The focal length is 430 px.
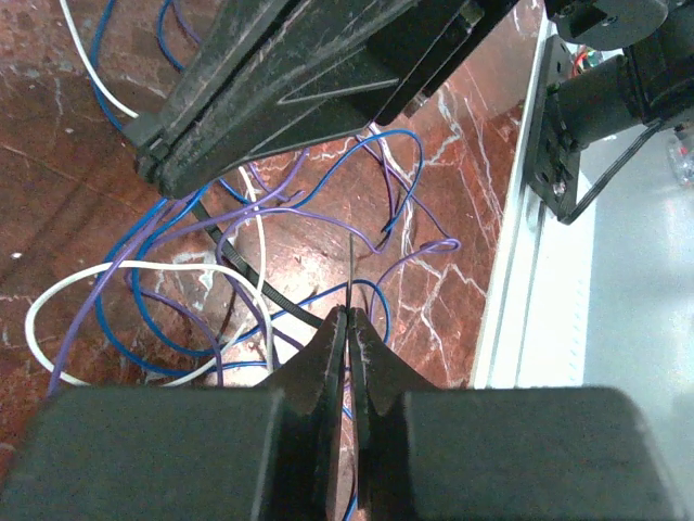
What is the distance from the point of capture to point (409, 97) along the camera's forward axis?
0.472 ft

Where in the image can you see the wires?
(163, 265)

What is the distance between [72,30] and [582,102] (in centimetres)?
36.9

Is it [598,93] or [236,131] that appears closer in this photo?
[236,131]

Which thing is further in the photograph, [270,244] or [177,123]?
[270,244]

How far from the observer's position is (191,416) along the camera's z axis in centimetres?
3.0

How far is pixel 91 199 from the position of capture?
0.151 metres

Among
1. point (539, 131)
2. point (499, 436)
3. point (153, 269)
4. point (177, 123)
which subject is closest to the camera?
point (499, 436)

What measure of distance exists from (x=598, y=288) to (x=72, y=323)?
415 mm

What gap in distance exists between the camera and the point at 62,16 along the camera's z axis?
157mm

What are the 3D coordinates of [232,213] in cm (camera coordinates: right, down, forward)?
(-5.0, -2.1, 18.4)

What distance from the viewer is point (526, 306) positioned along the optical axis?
0.314 meters

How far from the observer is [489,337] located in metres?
0.281

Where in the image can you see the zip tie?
[247, 274]

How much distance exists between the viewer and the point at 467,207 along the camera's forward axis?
0.962 ft

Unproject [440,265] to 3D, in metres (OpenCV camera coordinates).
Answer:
(0.057, 0.002, 0.264)

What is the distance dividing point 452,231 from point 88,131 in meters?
0.207

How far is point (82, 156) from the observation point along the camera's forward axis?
0.152m

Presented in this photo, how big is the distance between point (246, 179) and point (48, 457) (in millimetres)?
173
